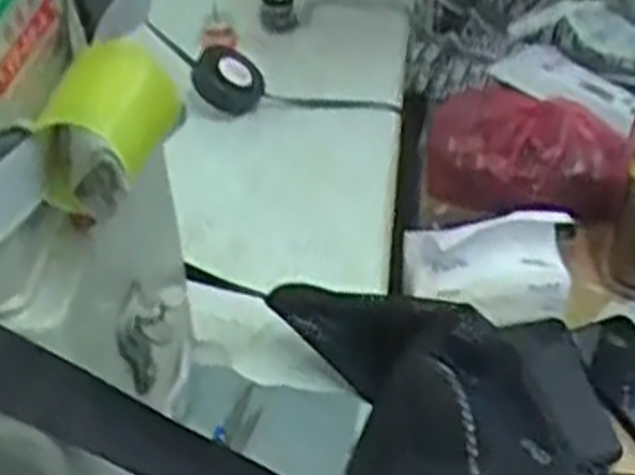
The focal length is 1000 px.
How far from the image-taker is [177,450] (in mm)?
365

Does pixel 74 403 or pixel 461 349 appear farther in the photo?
pixel 461 349

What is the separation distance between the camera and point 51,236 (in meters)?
0.364

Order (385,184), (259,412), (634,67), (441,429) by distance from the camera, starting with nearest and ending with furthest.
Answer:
(441,429) → (259,412) → (385,184) → (634,67)

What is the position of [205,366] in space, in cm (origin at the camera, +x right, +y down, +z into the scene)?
(-6.0, 6.9, 53.5)

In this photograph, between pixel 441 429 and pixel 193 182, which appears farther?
pixel 193 182

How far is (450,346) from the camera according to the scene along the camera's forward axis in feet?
1.629

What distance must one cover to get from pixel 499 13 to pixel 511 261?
0.491m

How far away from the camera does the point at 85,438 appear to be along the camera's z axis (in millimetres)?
354

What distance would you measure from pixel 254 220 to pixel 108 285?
0.248 m

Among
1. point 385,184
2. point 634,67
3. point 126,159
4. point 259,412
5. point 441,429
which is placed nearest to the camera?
point 126,159

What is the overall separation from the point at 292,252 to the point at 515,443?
0.219m

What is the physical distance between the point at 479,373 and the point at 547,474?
0.060m

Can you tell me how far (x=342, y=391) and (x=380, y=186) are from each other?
0.164 metres

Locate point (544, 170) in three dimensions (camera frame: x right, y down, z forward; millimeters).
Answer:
(243, -72, 1078)

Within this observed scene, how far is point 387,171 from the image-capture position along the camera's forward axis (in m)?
0.669

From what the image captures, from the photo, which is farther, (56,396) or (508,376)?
(508,376)

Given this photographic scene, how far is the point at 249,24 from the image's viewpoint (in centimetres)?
84.3

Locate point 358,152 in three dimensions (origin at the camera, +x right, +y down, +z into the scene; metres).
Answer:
(0.028, -0.057, 0.673)

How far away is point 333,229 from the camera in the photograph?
2.086 feet

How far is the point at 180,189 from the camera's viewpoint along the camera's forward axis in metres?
0.683

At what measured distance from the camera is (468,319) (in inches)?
19.86

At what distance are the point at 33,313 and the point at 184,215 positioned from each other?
32.3 centimetres
